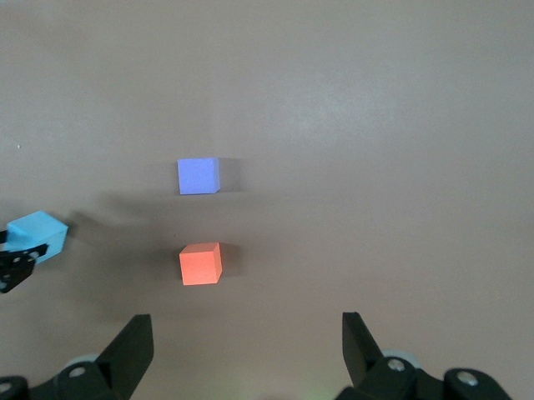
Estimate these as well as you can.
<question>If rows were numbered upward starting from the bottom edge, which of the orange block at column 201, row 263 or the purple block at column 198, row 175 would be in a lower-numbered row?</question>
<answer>the orange block</answer>
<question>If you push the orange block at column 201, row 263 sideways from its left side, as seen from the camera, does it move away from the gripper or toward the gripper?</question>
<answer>toward the gripper</answer>
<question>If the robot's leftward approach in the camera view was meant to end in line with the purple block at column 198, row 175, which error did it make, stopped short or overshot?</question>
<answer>stopped short</answer>
